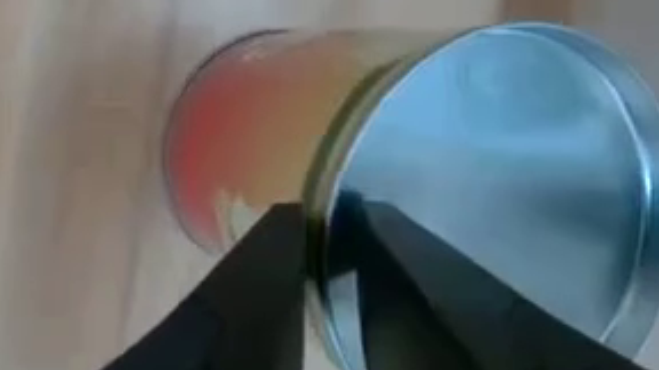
Prompt: Please report the distance between the lens and the orange-red can located at (x=481, y=211). Use a full sentence.
Response: The estimated depth of the orange-red can located at (x=481, y=211) from the camera is 12.5 cm.

Prompt: Roughly how far is the orange-red can located at (x=481, y=211) from the point at (x=657, y=140) in the actual scene? Use a full sentence.
Response: A straight line from the orange-red can located at (x=481, y=211) to the point at (x=657, y=140) would be 3.5 cm long.

Prompt: Please tell me the depth of the point at (x=10, y=172) as seen from the camera. Use a full sentence.
Response: The photo places the point at (x=10, y=172) at a depth of 16.3 cm.

